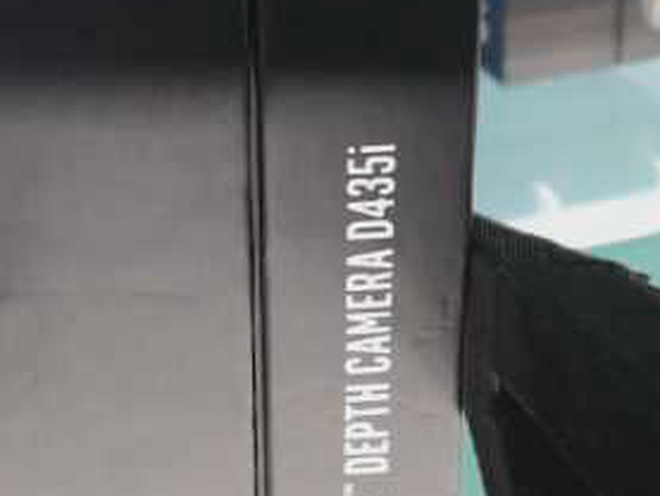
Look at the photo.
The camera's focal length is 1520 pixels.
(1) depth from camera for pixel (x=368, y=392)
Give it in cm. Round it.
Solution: 16
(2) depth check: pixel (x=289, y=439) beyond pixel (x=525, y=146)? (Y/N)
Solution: N.
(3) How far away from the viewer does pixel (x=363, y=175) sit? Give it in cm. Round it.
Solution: 15
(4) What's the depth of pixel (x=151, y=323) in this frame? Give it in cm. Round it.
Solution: 15
